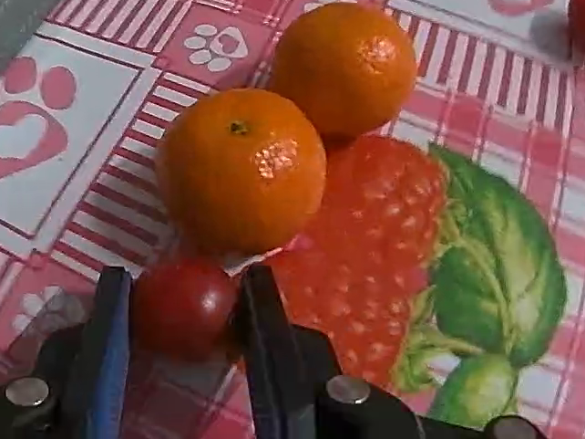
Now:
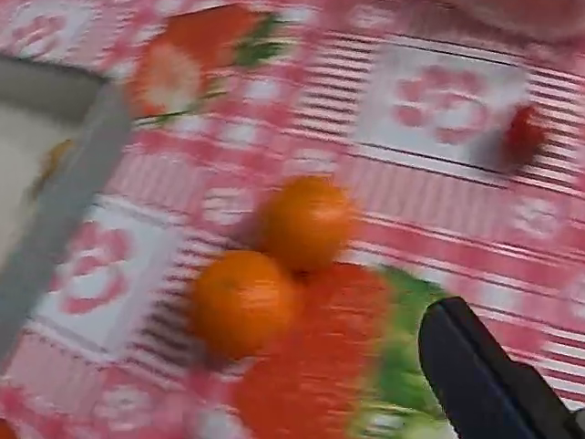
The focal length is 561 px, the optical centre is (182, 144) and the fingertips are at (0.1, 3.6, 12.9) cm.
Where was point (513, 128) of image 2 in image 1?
[577, 13]
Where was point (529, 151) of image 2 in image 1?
out of view
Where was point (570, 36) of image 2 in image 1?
out of view
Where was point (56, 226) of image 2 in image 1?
out of view
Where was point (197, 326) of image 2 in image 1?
[171, 201]
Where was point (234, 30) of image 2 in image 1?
out of view
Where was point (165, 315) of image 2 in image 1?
[121, 188]
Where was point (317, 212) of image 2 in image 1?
[367, 48]
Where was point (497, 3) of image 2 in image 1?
out of view
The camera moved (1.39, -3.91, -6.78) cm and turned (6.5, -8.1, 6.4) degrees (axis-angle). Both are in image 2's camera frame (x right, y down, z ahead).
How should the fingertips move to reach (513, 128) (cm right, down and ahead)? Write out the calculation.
Match in image 1: (577, 13)
Lens distortion: too large to triangulate
Estimated depth ~ 19.7 cm
Right of the camera ~ 13.3 cm
Down from the camera ~ -0.7 cm
Offset = (right, down, depth) - fingertips = (13.3, -0.7, 19.7) - (0.1, 3.6, 12.9) = (13.2, -4.3, 6.8) cm
Would the fingertips close on that exact spot? no
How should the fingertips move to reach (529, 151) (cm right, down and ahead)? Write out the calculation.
Match in image 1: out of view, so can't triangulate
Estimated depth ~ 19.4 cm
Right of the camera ~ 13.9 cm
Down from the camera ~ 0.2 cm
Offset = (right, down, depth) - fingertips = (13.9, 0.2, 19.4) - (0.1, 3.6, 12.9) = (13.8, -3.4, 6.5) cm
Would the fingertips close on that exact spot? no
